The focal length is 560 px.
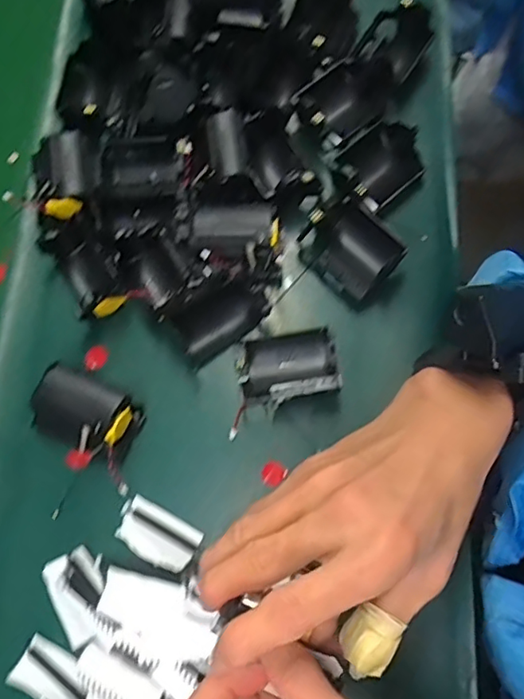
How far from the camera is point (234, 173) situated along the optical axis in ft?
1.416

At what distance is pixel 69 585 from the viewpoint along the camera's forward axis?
0.377 m

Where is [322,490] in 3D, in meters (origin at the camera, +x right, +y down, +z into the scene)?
(0.027, 0.064, 0.250)

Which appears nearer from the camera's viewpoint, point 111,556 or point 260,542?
point 260,542

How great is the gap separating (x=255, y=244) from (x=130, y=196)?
0.104 metres

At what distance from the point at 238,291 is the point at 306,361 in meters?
0.078

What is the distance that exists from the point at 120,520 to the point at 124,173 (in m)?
0.279

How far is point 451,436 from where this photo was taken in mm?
272

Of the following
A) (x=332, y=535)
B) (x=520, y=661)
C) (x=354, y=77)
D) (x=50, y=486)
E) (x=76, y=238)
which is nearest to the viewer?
(x=332, y=535)

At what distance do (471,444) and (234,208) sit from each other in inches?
10.14

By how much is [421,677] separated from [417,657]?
0.036 feet

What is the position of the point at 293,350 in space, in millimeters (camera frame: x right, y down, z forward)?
(24, 1, 419)

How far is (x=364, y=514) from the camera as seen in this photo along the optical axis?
0.760ft

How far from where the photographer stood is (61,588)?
374 millimetres

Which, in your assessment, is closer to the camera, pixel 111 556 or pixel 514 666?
pixel 514 666

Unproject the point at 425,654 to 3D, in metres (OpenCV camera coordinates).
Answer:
(0.108, 0.202, 0.368)

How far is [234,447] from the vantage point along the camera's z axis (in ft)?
1.332

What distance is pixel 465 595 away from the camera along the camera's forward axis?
0.372 m

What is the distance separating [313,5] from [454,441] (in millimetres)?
436

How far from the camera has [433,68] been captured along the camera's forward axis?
0.494 m

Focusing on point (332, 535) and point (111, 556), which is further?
point (111, 556)

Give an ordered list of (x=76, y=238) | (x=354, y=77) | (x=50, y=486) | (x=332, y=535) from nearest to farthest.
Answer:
(x=332, y=535) → (x=50, y=486) → (x=76, y=238) → (x=354, y=77)

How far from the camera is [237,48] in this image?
1.533 ft
